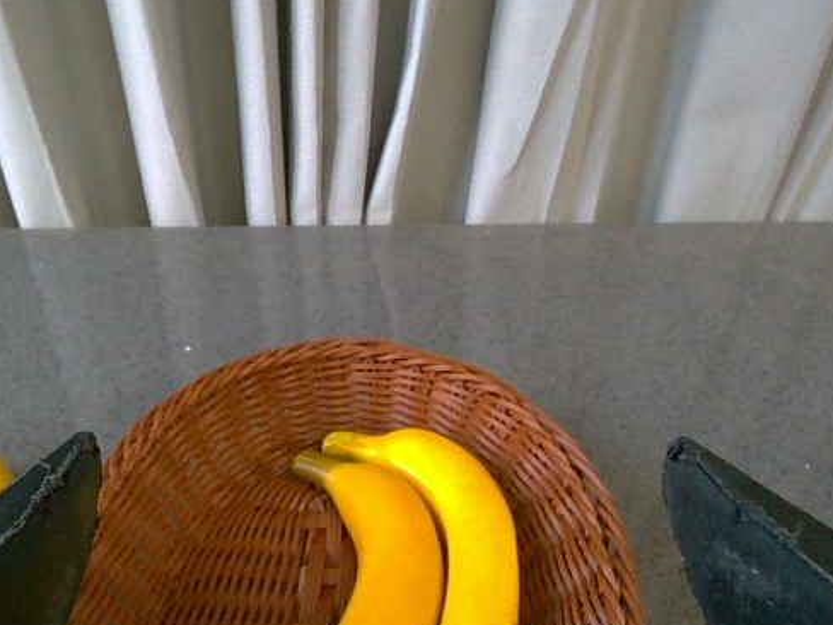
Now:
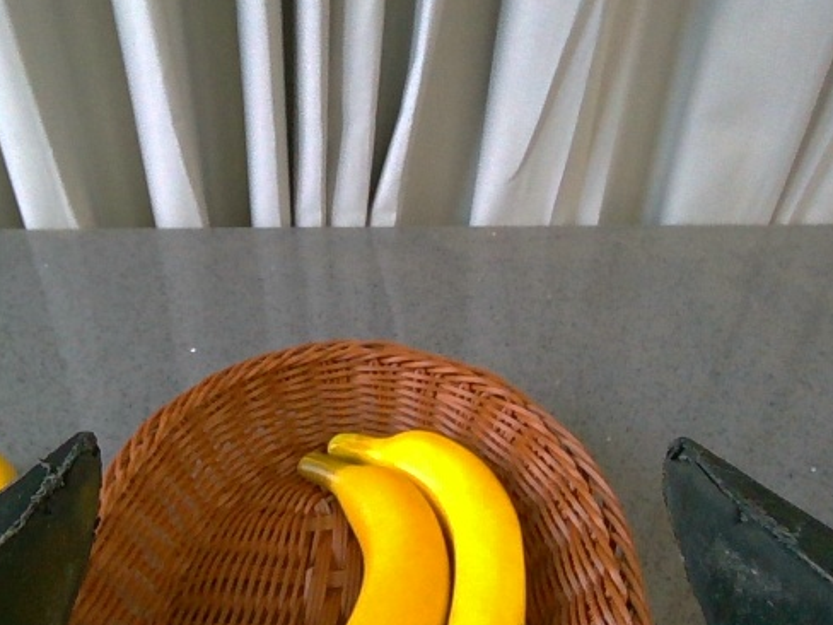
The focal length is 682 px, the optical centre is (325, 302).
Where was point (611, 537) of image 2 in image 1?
[605, 533]
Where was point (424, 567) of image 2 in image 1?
[417, 565]
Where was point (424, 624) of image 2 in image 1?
[417, 621]
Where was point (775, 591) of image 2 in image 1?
on the gripper
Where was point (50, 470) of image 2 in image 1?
on the gripper
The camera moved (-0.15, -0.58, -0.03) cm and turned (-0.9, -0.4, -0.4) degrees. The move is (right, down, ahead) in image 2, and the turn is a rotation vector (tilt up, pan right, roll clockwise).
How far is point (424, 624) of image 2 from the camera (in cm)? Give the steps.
Match in image 1: (417, 621)
Lens distortion: small
Without the rotation = (417, 621) rotated by (0.9, 0.4, 0.4) degrees = (419, 609)
Shift in y = 609 - 624 = -15 px
Pixels from centre = 609 - 302 = 307 px
Depth = (focal length · move down - pixels from centre · move ahead) / shift = (682 · (-0.58) - 307 · (-0.03)) / (-15) = (-395.56 - (-9.21)) / (-15) = -386.35 / (-15) = 25.8 cm
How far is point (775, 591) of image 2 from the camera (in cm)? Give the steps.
Match in image 1: it moves with the camera, so can't triangulate
Depth ≈ 7.7 cm
